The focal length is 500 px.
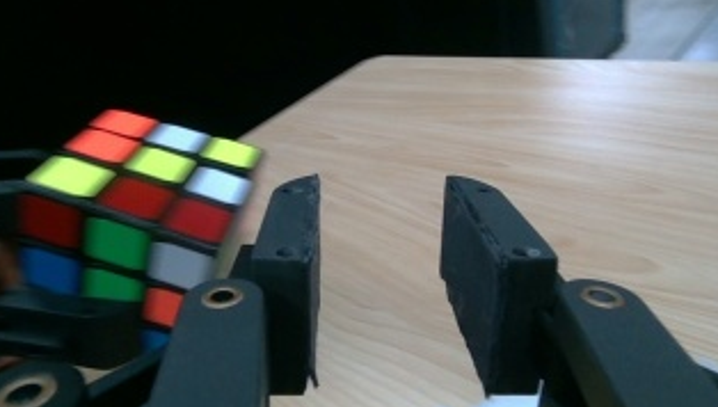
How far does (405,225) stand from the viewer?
0.339m

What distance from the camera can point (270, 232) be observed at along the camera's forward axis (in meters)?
0.082

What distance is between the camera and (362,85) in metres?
0.580

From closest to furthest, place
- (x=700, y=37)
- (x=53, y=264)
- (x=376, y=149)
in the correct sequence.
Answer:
(x=53, y=264), (x=376, y=149), (x=700, y=37)

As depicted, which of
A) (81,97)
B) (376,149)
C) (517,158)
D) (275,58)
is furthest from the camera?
(275,58)

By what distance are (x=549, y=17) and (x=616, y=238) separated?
4.245 feet

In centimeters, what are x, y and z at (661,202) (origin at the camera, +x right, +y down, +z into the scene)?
(17.4, -0.1, 29.1)

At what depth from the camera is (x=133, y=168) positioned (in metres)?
0.152

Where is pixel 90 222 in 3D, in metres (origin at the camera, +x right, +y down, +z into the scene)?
(-0.075, 0.005, 0.136)

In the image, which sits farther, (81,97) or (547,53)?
(547,53)

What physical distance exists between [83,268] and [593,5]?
1.827 metres

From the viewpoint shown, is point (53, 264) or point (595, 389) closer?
point (595, 389)

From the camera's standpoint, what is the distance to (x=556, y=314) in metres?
0.070

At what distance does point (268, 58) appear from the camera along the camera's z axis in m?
1.180

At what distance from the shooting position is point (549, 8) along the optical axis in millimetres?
1371

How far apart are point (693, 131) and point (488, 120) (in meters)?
0.147

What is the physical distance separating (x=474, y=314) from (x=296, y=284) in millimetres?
31

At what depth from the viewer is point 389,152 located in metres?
0.430

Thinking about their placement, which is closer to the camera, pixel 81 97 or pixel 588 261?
pixel 588 261

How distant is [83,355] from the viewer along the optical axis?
0.142 metres

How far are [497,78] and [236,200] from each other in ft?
1.318

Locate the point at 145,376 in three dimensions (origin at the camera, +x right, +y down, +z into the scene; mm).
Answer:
(-28, 23, 65)

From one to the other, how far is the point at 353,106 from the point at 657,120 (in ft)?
0.939
